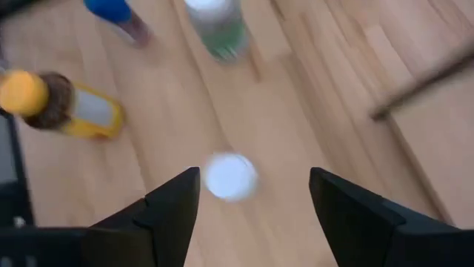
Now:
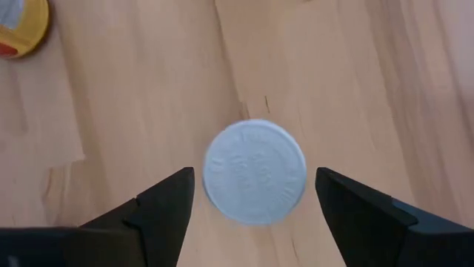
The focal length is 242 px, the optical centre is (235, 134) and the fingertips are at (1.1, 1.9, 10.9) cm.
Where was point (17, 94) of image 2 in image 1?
[106, 160]
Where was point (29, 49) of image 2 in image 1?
[112, 134]
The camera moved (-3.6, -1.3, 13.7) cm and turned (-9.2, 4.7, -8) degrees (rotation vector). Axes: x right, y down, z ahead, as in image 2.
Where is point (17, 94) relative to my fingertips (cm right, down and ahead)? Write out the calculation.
In image 1: (106, 160)
Lens distortion: small
Without the rotation = (106, 160) rotated by (9.2, -4.7, 8) degrees = (79, 101)
Parallax in x = 79 − 17 = 62 px
Pixels from centre = 79 − 235 = -156 px
Depth = (focal length × move right − pixels from centre × move ahead) / parallax = (242 × (-3.6) − (-156) × 13.7) / 62 = (-871.2 − (-2137.2)) / 62 = 1266 / 62 = 20.4 cm
Right of the camera ≈ -18.6 cm
Down from the camera ≈ -3.4 cm
From the fingertips = (right, down, depth) − fingertips = (-18.6, -3.4, 20.4) − (1.1, 1.9, 10.9) = (-19.7, -5.3, 9.5) cm
Would closing now pinch that exact spot? no
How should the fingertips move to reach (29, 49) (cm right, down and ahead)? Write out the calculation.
In image 1: (112, 134)
Lens distortion: small
Without the rotation = (112, 134) rotated by (9.2, -4.7, 8) degrees = (87, 74)
Parallax in x = 87 − 29 = 58 px
Pixels from centre = 87 − 235 = -148 px
Depth = (focal length × move right − pixels from centre × move ahead) / parallax = (242 × (-3.6) − (-148) × 13.7) / 58 = (-871.2 − (-2027.6)) / 58 = 1156.4 / 58 = 19.9 cm
Right of the camera ≈ -17.2 cm
Down from the camera ≈ -7.2 cm
From the fingertips = (right, down, depth) − fingertips = (-17.2, -7.2, 19.9) − (1.1, 1.9, 10.9) = (-18.3, -9.1, 9.0) cm
Would closing now pinch that exact spot? no
